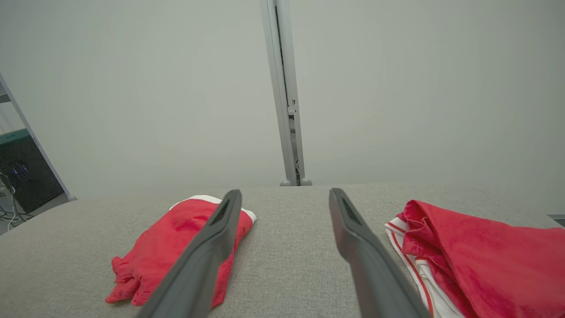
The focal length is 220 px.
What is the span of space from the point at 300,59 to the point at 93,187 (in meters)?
0.936

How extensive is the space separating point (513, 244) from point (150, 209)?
541mm

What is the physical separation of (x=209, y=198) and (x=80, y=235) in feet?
0.828

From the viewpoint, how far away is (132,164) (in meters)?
0.790

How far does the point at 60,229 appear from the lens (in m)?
0.411

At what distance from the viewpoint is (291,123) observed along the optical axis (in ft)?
2.261

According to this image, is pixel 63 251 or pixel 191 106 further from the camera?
pixel 191 106

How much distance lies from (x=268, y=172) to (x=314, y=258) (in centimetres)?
50.2

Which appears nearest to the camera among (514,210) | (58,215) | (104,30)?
(514,210)

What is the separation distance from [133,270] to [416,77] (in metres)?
0.698

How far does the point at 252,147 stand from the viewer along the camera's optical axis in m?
0.715

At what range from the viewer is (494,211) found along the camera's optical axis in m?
0.296

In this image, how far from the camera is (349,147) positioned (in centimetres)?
67.7

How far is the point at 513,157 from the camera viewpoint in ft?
1.924

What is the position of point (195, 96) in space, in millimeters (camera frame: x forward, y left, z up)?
(670, 267, 188)

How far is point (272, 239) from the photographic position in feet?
0.970

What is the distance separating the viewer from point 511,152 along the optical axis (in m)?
0.583

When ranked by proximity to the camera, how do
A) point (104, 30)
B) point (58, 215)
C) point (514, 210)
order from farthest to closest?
point (104, 30), point (58, 215), point (514, 210)

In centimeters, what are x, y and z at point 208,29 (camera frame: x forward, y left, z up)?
(59.2, 20.1, 35.4)

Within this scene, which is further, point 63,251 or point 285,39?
point 285,39

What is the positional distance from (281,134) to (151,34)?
471 millimetres

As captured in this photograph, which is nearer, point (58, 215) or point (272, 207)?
point (272, 207)

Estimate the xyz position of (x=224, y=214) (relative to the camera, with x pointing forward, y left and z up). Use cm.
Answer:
(8.7, 2.3, -2.3)
